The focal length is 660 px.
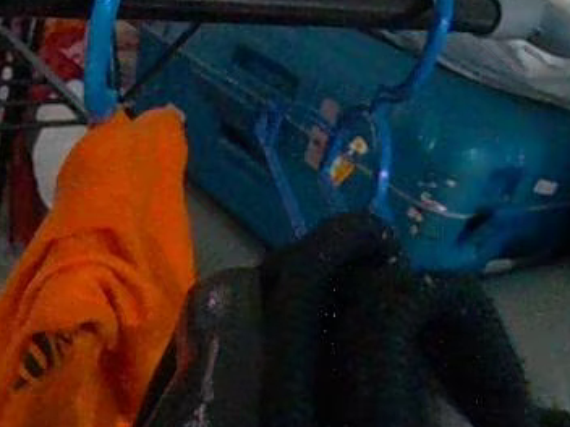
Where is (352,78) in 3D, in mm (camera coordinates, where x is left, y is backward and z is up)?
(-71, -717, 143)

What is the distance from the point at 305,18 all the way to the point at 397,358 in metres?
0.233

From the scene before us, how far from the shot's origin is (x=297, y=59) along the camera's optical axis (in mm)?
754

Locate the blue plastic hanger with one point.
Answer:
(370, 146)

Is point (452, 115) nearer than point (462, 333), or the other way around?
point (462, 333)

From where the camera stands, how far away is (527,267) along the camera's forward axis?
0.750 meters

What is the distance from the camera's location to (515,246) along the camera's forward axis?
0.755 metres

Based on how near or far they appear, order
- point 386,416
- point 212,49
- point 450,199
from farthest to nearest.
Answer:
1. point 212,49
2. point 450,199
3. point 386,416

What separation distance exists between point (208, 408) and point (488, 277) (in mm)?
723

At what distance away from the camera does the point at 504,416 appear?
0.253 feet

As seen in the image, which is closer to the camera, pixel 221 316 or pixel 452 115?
pixel 221 316

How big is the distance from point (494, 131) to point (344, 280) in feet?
2.068

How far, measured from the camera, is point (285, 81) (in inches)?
29.83

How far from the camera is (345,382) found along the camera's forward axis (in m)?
0.062

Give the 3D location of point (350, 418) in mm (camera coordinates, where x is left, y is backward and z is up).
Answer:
(-6, -60, -19)

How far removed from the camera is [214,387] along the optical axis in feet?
0.211

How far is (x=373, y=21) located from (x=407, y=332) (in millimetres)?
257

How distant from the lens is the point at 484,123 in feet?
2.198
